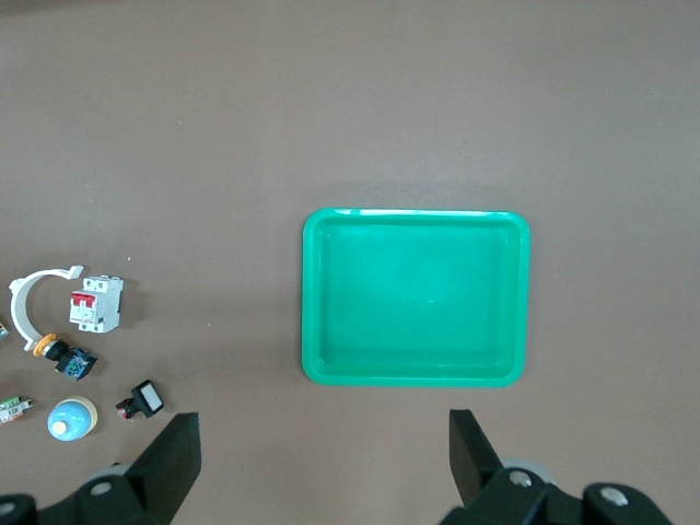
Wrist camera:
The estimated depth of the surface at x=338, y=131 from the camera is 0.630 m.
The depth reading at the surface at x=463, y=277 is 0.646 m.
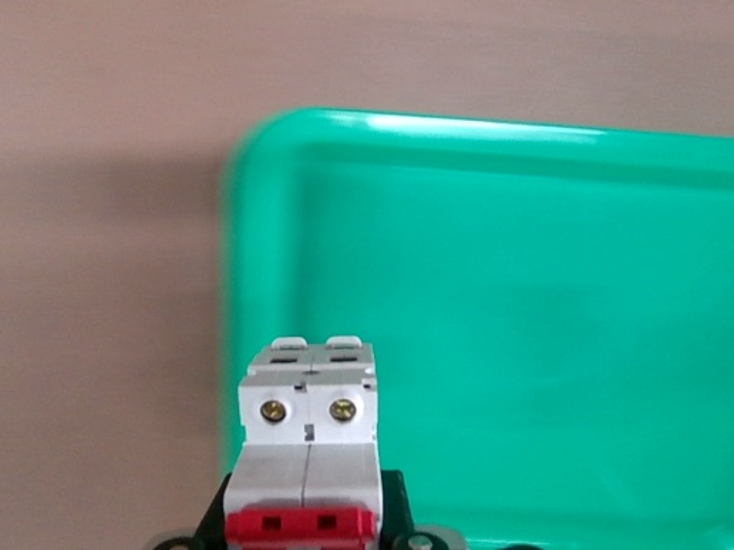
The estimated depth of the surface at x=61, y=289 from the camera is 0.276 m.
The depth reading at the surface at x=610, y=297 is 0.286 m.
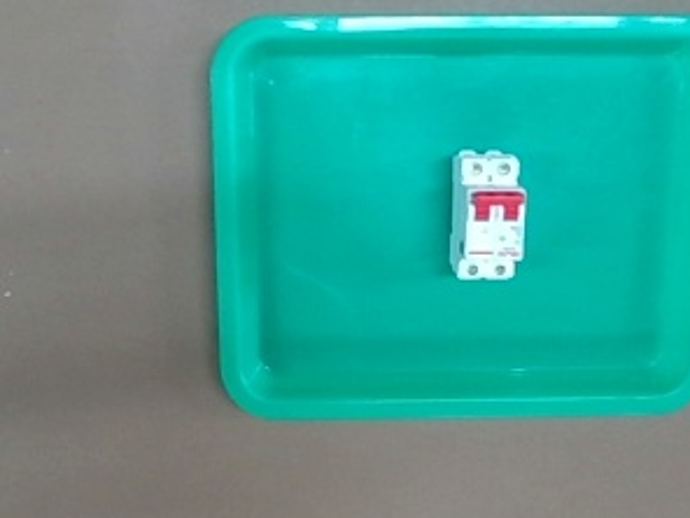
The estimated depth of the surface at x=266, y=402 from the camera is 0.611 m.
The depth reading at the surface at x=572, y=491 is 0.654 m.
